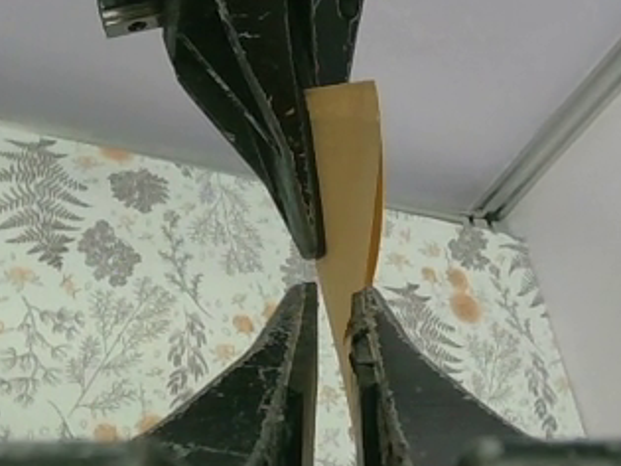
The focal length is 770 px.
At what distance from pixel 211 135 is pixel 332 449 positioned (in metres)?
0.383

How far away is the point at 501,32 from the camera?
0.823 metres

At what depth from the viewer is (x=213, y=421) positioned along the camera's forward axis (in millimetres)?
86

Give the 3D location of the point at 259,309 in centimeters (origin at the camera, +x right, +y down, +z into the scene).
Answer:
(-5.0, 7.5, 77.2)

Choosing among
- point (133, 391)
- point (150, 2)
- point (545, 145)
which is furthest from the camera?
point (545, 145)

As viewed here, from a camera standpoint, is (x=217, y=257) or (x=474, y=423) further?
(x=217, y=257)

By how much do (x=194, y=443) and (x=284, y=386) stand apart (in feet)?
0.065

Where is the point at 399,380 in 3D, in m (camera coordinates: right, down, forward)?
(0.011, 0.018, 0.097)

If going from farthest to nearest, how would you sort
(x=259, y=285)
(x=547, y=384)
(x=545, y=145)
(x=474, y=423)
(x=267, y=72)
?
(x=545, y=145) → (x=547, y=384) → (x=259, y=285) → (x=267, y=72) → (x=474, y=423)

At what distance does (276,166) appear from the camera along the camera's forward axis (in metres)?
0.238

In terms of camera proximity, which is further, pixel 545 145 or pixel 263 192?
pixel 545 145

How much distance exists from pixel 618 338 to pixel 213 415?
0.823 metres

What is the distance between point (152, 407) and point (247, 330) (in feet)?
0.403

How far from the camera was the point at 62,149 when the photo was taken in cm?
79.3

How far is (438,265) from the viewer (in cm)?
91.4

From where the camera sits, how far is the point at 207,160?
2.936ft

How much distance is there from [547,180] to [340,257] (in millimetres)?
803

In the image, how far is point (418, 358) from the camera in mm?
107

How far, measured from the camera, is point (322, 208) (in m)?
0.233

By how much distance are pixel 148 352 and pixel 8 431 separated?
13.4 cm

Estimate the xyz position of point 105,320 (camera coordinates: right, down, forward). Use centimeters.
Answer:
(-18.2, 7.8, 69.7)

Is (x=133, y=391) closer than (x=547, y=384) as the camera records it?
Yes

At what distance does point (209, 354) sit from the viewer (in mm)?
718
